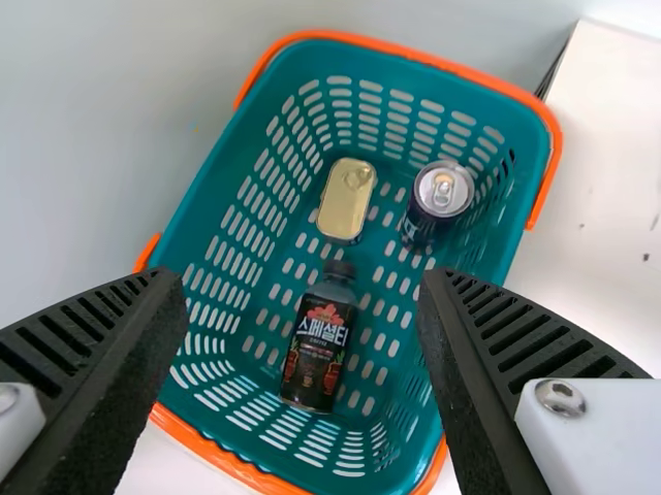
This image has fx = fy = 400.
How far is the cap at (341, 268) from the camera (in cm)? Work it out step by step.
Actual size ≈ 3.5 cm
Opposite edges: (324, 265), (355, 271)
Size in pixels = sqrt((355 - 324)^2 + (271 - 265)^2) = 32 px
Distance from the camera = focal length * actual size / size in pixels = 400 * 3.5 / 32 = 43.8 cm
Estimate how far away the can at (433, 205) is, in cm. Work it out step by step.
Actual size ≈ 4.6 cm
Opposite edges: (409, 197), (458, 214)
Size in pixels = sqrt((458 - 409)^2 + (214 - 197)^2) = 52 px
Distance from the camera = focal length * actual size / size in pixels = 400 * 4.6 / 52 = 35.4 cm
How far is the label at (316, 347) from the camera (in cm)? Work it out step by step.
Actual size ≈ 11.0 cm
Opposite edges: (302, 405), (329, 300)
Size in pixels = sqrt((329 - 302)^2 + (405 - 300)^2) = 108 px
Distance from the camera = focal length * actual size / size in pixels = 400 * 11.0 / 108 = 40.7 cm
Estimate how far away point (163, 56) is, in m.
0.462
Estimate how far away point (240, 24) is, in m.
0.466
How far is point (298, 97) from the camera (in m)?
0.425
